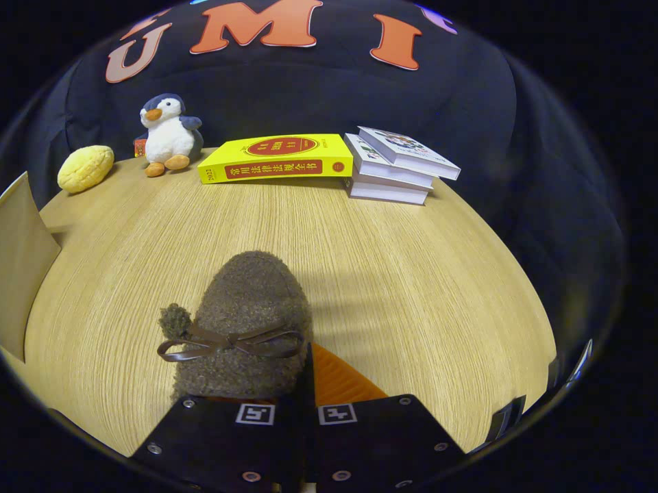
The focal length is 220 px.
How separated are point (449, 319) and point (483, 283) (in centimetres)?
10.5

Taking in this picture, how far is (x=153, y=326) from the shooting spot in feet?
0.491

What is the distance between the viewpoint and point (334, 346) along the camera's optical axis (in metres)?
0.175

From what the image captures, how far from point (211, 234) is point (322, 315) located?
0.176 metres

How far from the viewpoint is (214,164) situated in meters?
0.323

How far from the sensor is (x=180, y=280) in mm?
195

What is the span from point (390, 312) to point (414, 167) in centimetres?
28.6

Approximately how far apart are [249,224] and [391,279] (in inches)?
7.49

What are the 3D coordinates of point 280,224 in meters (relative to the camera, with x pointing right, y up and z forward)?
(-0.062, 0.034, 0.287)

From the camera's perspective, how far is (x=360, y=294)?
22.2 cm

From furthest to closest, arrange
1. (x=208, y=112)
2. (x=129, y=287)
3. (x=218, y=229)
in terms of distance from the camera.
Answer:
(x=208, y=112) > (x=218, y=229) > (x=129, y=287)

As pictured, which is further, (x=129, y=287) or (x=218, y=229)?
(x=218, y=229)

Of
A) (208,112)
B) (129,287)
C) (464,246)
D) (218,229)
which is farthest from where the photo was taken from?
(208,112)

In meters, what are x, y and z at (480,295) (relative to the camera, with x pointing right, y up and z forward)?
(0.205, -0.070, 0.243)

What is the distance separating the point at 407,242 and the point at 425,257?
35 millimetres

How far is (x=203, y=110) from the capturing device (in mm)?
471

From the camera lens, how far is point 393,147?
1.169ft

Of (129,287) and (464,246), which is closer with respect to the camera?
(129,287)

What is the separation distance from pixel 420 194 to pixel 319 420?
408 mm

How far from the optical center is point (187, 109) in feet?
1.488

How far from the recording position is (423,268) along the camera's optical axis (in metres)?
0.263

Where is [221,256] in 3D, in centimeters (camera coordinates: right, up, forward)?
(-11.8, -1.2, 22.9)
